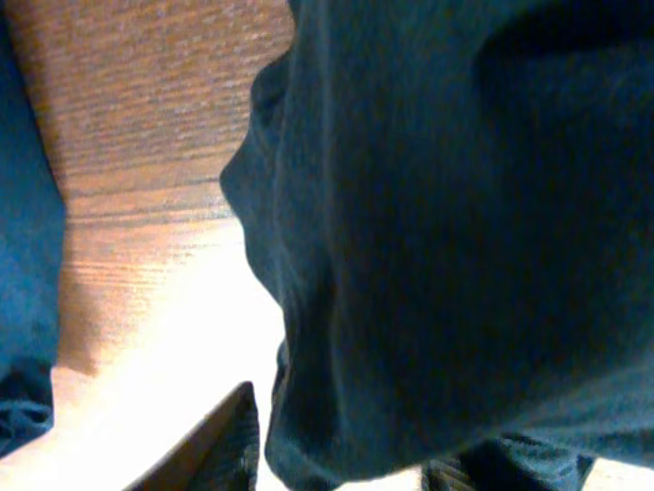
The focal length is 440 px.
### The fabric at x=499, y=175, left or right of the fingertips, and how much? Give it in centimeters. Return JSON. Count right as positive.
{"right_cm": 2.8}

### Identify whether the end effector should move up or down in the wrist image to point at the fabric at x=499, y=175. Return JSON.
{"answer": "up"}

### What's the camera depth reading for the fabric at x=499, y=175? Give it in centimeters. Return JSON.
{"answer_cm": 7.7}

